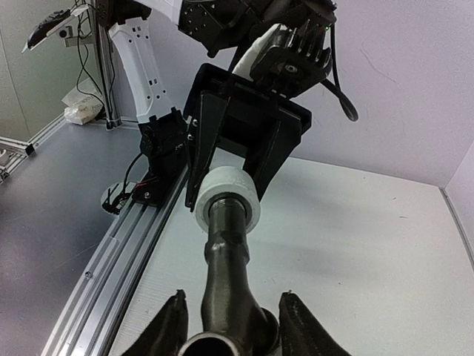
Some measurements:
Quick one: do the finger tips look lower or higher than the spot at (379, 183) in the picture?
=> lower
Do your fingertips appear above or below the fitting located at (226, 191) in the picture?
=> below
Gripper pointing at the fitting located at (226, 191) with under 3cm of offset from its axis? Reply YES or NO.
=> YES
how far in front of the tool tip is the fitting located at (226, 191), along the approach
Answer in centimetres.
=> 6.1
